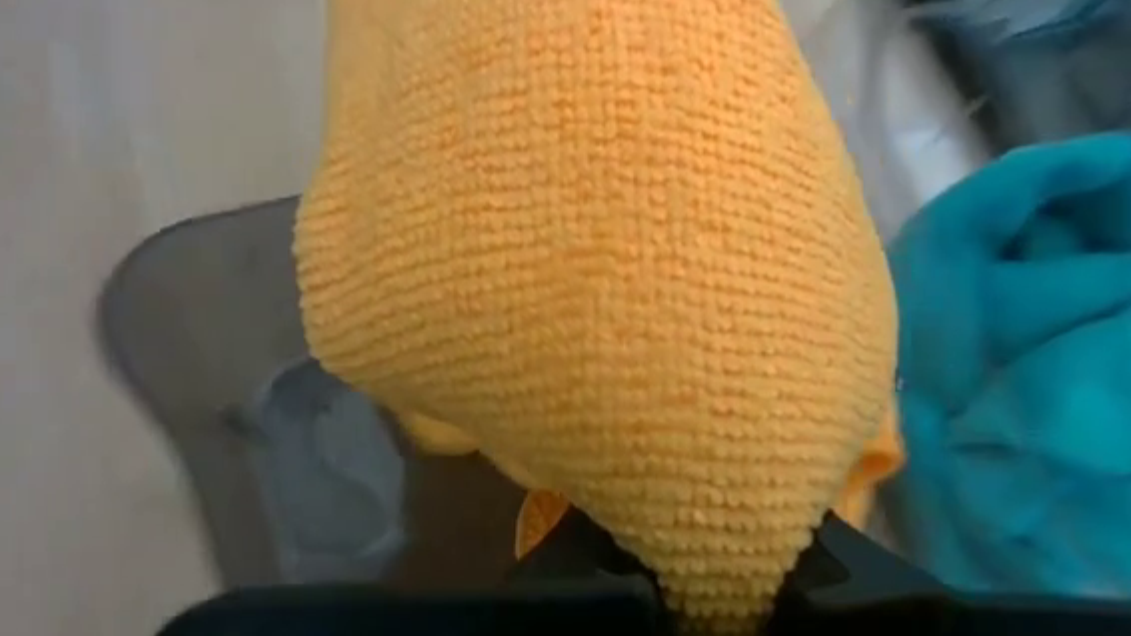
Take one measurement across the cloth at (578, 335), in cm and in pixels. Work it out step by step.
Physical size ≈ 7.8 cm
Endpoints: (306, 335), (894, 335)
Size in pixels = 894 - 306 = 588 px
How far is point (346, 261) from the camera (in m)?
0.08
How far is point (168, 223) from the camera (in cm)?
20.8
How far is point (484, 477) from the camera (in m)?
0.21
